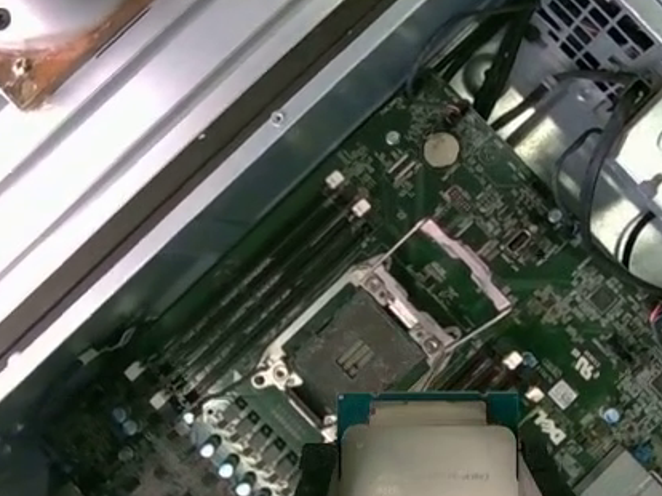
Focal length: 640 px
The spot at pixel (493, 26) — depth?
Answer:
about 36.1 cm
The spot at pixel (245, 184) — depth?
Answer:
about 27.7 cm
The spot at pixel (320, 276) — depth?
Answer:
about 35.4 cm
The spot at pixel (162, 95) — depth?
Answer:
about 38.6 cm
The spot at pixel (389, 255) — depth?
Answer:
about 32.1 cm
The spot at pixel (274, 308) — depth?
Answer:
about 35.6 cm
